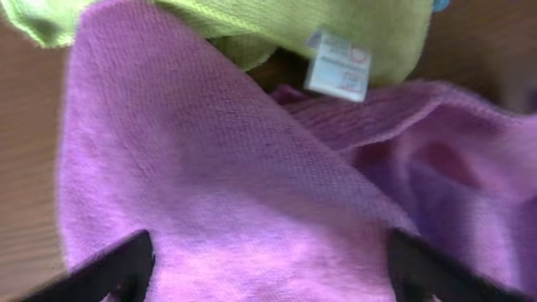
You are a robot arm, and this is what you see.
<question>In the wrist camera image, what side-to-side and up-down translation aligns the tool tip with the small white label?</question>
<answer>0.026 metres right; 0.056 metres up.</answer>
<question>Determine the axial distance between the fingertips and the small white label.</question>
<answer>Roughly 0.031 metres.</answer>
